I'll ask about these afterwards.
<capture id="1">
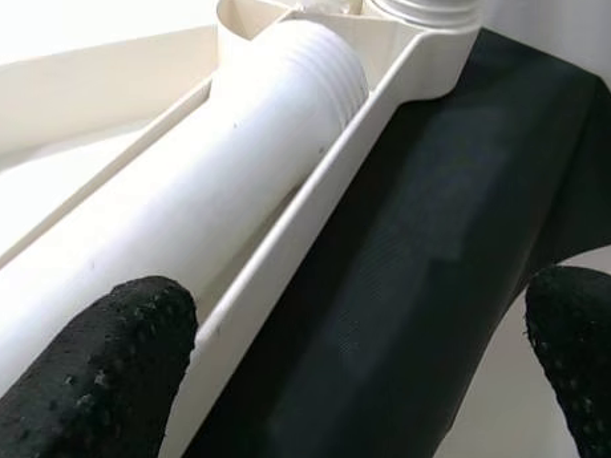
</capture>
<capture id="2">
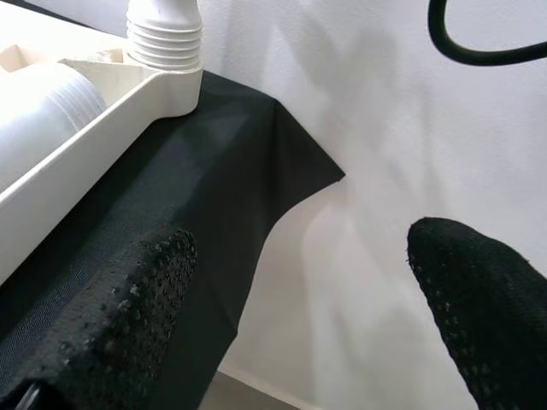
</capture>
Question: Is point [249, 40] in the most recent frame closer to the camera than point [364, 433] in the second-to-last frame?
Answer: no

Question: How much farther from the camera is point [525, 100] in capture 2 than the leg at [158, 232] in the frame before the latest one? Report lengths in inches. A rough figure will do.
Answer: 5

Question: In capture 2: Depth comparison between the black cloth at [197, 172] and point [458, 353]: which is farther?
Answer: black cloth at [197, 172]

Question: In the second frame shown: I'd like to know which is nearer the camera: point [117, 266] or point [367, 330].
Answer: point [117, 266]

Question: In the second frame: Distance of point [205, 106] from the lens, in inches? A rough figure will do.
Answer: 12

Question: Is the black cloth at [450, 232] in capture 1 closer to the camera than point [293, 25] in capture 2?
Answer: yes

